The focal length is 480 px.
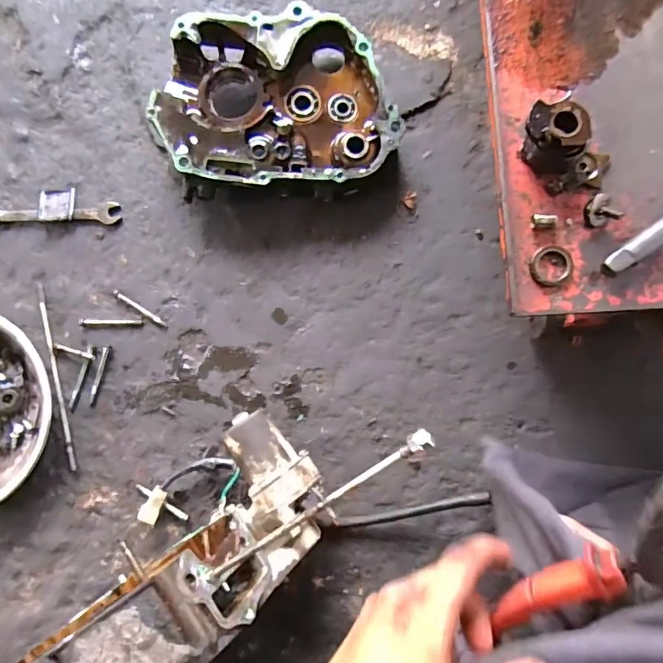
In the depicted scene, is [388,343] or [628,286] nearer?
[628,286]

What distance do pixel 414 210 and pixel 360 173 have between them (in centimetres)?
7.5

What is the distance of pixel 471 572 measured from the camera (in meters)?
0.273

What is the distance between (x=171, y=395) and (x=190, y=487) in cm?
9.7

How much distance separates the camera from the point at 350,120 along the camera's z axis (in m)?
0.505

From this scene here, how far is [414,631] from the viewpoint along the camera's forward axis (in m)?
0.249

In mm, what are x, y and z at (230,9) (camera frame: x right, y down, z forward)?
(-115, -369, 553)

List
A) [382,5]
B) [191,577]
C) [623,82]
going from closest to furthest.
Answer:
[191,577] → [623,82] → [382,5]

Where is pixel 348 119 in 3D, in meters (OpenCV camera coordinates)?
(0.018, -0.221, 0.505)

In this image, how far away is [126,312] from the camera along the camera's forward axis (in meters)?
0.520

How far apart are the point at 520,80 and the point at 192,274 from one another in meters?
0.354

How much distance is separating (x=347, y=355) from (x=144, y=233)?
0.859ft

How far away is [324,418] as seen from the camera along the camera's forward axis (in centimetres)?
49.0

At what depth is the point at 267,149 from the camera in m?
0.482

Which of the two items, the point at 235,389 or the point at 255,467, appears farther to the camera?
the point at 235,389

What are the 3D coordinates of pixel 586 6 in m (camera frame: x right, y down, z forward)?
(0.181, -0.231, 0.350)

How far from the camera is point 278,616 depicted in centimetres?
46.7

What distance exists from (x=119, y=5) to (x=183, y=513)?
58.2 cm

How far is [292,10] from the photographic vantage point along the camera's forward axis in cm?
48.5

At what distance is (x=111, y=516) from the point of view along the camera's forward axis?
493 millimetres

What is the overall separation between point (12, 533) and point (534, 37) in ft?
2.177

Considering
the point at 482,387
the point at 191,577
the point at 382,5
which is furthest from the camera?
the point at 382,5

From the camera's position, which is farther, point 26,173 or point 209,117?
point 26,173
